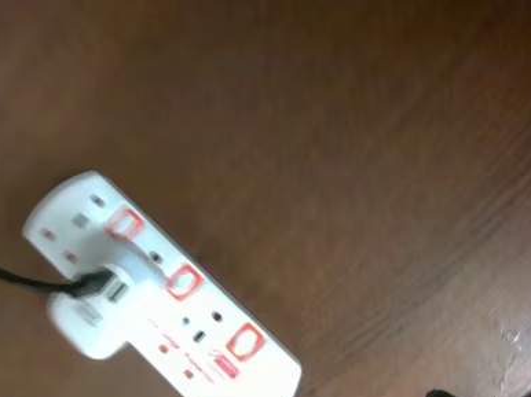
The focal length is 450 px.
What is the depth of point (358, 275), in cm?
29.2
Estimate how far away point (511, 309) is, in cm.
27.6
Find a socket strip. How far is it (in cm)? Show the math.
Pixel: (211, 349)
Edges: (129, 343), (201, 269)
Size in the image = √((201 - 129)² + (343 - 269)²) = 103 px
Physical size ≈ 6.7 cm
Depth = focal length × physical size / size in the image = 450 × 6.7 / 103 = 29.3 cm
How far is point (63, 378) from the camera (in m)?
0.325
